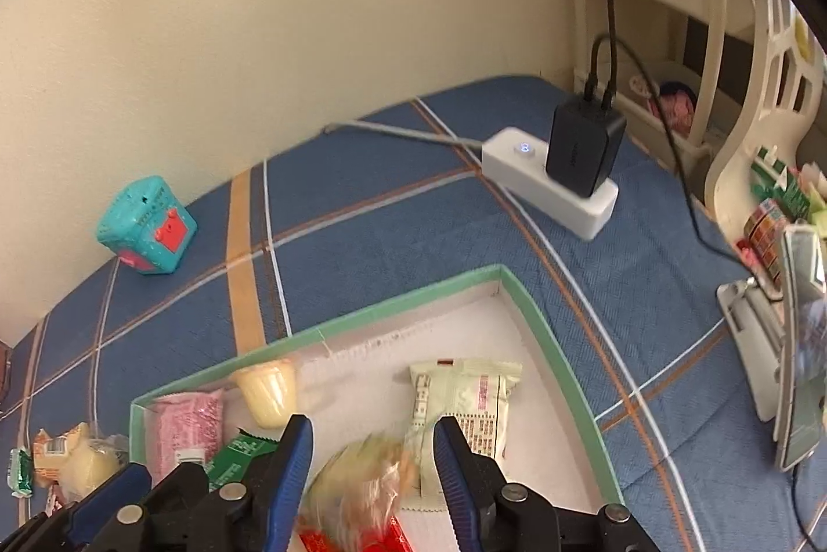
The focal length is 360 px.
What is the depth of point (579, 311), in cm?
20.5
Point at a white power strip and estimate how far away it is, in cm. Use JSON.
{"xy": [512, 155], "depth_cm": 24.5}
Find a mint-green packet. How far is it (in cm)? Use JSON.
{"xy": [228, 465], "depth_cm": 17.8}
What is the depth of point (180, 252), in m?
0.34
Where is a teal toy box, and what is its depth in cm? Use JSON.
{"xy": [145, 226], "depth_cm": 28.3}
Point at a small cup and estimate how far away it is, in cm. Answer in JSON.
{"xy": [267, 386], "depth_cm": 20.6}
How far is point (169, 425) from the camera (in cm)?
20.3
